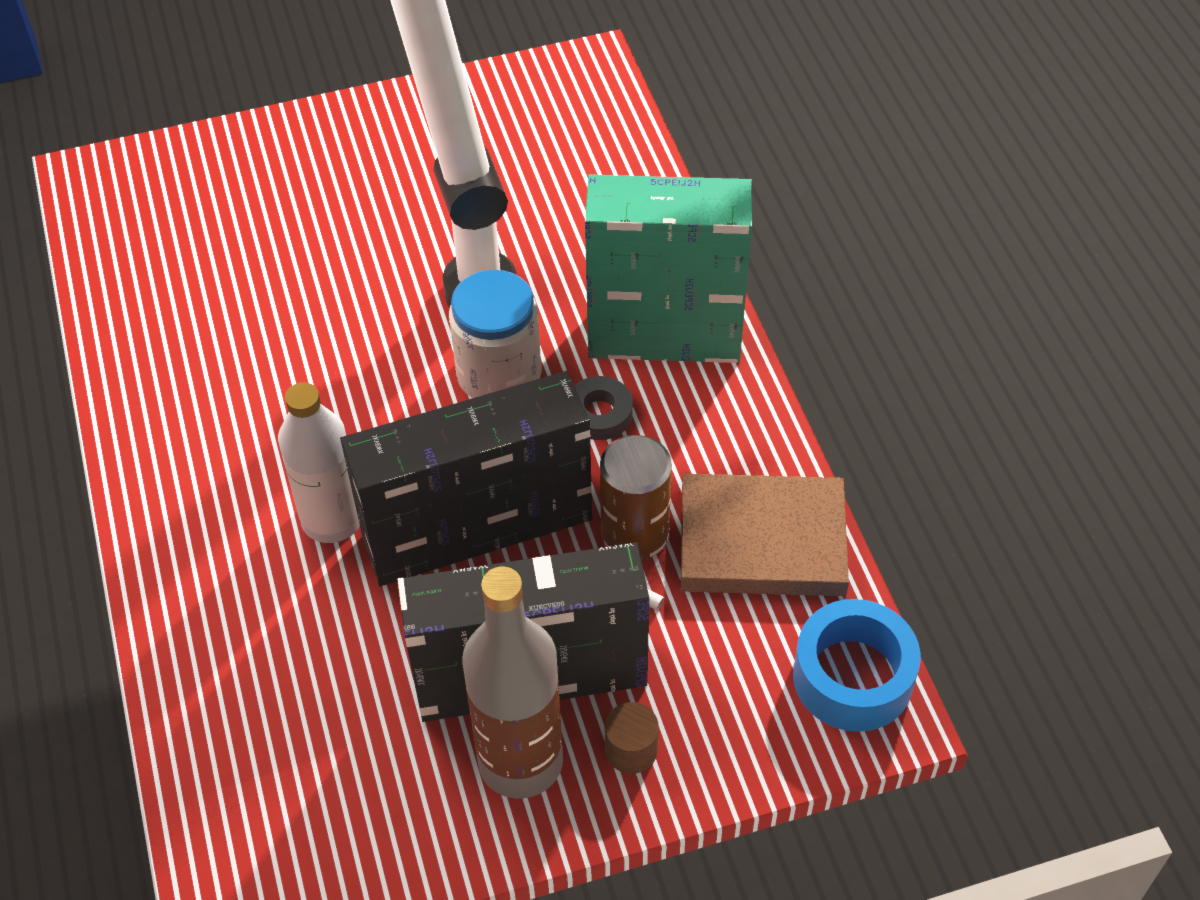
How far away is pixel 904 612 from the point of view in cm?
248.1

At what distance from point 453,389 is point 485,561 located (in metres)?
0.21

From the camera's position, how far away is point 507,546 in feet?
5.47

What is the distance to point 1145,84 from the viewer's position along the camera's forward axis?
3119 millimetres

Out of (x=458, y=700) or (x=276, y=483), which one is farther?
(x=276, y=483)

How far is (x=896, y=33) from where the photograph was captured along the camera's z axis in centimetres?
320.6

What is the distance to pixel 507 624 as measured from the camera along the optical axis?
1314 mm

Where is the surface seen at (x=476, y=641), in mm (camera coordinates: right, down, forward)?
(-98, 151, 1361)

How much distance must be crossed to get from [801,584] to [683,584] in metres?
0.11

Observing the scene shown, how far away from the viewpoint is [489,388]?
1.74 metres

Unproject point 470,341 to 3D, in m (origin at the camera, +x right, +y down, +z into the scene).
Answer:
(-0.127, -0.107, 1.691)

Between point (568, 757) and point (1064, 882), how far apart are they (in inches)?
19.44

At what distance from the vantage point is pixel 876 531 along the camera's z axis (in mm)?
2562

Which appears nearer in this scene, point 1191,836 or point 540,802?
point 540,802

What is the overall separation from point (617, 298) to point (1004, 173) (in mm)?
1478

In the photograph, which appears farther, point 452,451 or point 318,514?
point 318,514

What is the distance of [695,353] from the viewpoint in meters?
1.79

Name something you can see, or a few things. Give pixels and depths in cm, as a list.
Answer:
- box (558,598): 145.2 cm
